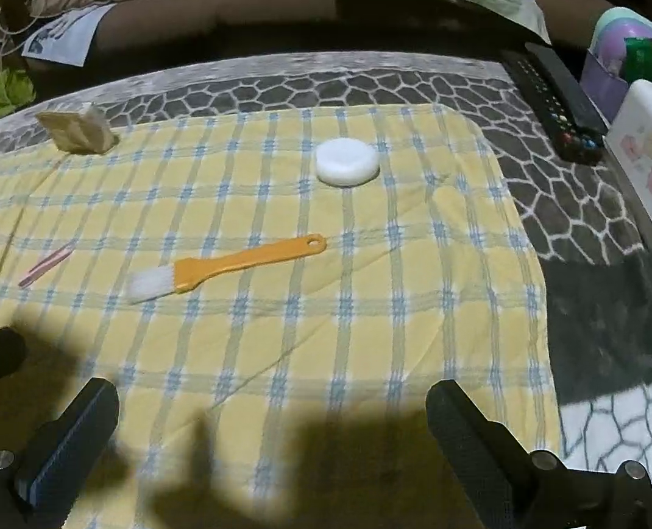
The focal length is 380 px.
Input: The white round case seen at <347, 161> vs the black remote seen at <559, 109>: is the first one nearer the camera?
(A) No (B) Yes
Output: (B) Yes
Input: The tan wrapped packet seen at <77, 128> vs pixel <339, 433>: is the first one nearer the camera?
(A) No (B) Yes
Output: (A) No
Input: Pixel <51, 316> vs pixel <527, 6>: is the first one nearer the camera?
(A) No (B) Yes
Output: (B) Yes
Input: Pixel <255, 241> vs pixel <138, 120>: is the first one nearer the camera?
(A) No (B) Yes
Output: (B) Yes
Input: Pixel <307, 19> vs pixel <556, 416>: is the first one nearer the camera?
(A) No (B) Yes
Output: (A) No
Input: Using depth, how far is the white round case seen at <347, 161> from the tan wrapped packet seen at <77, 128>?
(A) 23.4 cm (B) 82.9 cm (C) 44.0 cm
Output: (A) 23.4 cm
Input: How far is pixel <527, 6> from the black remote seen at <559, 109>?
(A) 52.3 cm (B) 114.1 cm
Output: (A) 52.3 cm
